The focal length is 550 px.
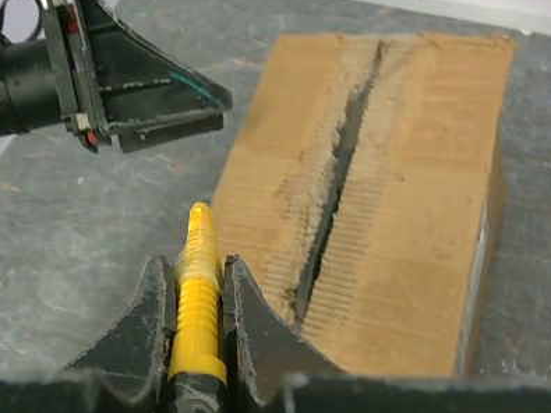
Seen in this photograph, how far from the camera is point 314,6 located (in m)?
0.637

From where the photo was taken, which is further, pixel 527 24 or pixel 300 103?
pixel 527 24

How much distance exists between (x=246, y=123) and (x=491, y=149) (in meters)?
0.147

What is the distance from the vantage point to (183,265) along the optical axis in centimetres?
13.3

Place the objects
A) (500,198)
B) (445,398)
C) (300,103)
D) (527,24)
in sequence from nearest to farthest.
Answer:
(445,398) < (300,103) < (500,198) < (527,24)

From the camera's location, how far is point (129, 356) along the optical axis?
0.270 ft

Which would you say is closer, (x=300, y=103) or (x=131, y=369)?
(x=131, y=369)

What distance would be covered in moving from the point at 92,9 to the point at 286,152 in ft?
0.471

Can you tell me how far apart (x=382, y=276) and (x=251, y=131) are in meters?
0.129

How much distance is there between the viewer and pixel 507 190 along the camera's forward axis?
0.478 m

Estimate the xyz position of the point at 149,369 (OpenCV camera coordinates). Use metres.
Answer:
(-0.018, 0.024, 0.078)

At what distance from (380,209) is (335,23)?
0.373m

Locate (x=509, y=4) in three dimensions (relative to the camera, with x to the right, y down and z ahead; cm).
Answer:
(22.8, -19.8, 56.2)

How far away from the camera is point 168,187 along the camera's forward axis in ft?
1.897

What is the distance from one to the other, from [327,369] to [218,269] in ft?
0.190

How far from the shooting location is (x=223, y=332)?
0.106 meters

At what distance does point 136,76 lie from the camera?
31.8cm

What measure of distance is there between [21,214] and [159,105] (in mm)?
386

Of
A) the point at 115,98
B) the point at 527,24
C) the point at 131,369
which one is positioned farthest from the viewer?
the point at 527,24

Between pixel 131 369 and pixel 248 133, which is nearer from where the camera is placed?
pixel 131 369

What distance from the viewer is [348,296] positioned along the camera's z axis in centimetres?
28.8

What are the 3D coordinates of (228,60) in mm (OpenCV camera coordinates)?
(-56, -171, 638)

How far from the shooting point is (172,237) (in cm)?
54.7
